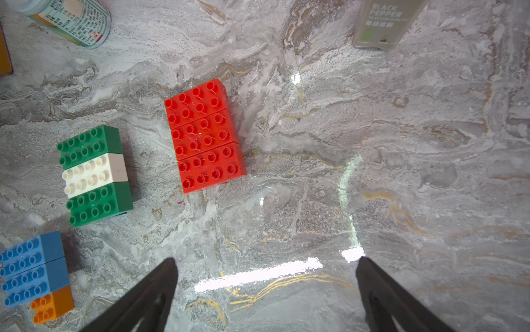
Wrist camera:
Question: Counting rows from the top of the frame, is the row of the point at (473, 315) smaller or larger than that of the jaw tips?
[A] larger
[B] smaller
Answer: [A]

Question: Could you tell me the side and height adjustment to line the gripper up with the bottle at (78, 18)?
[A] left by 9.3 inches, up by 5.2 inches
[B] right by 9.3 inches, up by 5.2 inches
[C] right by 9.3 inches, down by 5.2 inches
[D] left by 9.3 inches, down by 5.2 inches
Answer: [A]

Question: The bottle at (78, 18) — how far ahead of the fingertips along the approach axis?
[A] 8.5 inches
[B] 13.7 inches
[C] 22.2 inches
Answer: [A]

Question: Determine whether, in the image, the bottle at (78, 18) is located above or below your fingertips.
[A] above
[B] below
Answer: [A]

